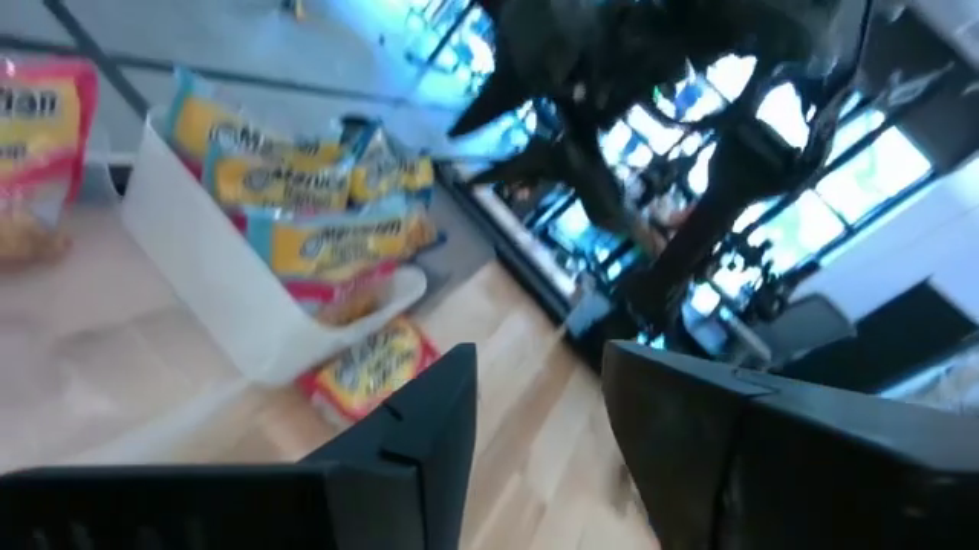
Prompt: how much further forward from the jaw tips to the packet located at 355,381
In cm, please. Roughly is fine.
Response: 22 cm forward.

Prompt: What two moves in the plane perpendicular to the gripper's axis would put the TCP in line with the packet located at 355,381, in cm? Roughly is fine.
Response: 11 cm left, then 14 cm down.

